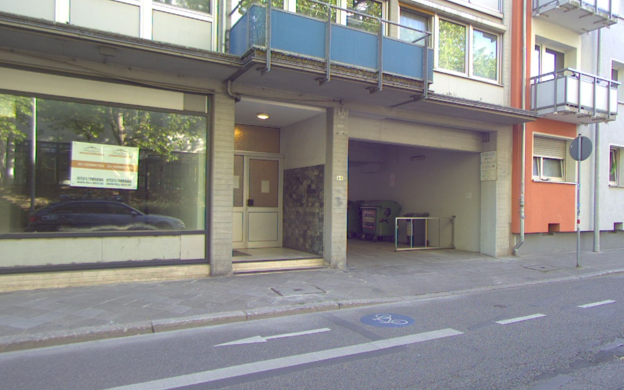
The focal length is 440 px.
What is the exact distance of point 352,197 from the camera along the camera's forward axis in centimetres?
1840

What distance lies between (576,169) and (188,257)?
12.0 m

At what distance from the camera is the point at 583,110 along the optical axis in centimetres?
1184

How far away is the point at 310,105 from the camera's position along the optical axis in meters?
9.51

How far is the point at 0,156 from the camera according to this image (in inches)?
436

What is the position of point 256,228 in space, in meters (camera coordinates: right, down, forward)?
(-1.41, 0.82, 11.29)

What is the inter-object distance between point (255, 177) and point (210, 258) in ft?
11.4

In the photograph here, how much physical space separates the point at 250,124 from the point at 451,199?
21.5 feet

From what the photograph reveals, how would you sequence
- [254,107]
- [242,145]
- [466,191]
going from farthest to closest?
[466,191]
[242,145]
[254,107]

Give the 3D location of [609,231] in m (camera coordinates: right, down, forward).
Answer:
(10.25, 1.22, 14.64)

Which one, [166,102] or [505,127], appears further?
[505,127]

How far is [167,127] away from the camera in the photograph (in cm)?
1003

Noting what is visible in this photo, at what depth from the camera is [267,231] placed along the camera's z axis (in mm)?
11447

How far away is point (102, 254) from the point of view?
747cm

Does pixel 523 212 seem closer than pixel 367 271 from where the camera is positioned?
No

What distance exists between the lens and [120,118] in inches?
350

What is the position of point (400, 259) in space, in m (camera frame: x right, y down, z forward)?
(2.11, 1.49, 10.33)

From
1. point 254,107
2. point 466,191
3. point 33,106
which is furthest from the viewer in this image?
point 466,191

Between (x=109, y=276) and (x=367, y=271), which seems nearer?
(x=109, y=276)

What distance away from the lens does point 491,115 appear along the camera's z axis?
11.2m

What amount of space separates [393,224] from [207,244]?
866 centimetres

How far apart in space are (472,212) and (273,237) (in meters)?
5.91

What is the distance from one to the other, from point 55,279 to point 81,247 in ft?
1.96
